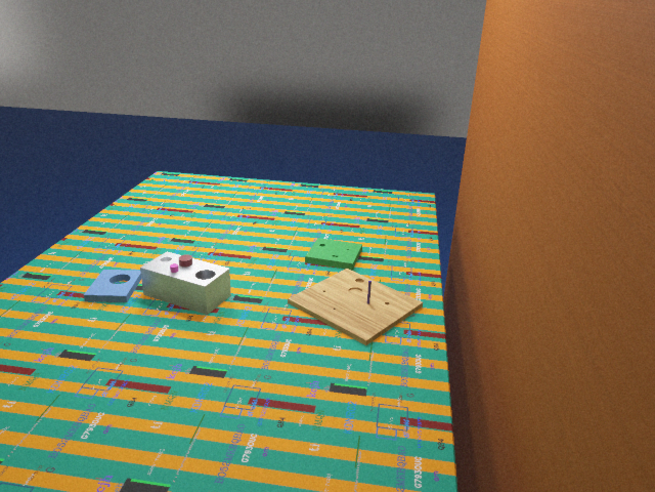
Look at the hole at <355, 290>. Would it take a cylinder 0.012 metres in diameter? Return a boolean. True
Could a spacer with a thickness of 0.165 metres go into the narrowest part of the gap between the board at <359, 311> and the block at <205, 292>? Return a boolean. False
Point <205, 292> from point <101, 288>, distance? ~0.201 metres
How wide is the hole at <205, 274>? ~0.035 metres
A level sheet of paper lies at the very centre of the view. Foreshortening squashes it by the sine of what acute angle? ~26 degrees
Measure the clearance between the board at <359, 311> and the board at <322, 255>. ~0.014 metres
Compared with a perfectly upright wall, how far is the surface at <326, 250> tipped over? ~89 degrees
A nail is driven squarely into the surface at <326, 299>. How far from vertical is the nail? ~0 degrees
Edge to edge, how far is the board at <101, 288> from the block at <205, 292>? ~0.020 metres
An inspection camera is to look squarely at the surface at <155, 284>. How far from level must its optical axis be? ~0 degrees
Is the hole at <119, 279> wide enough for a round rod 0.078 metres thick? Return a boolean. False
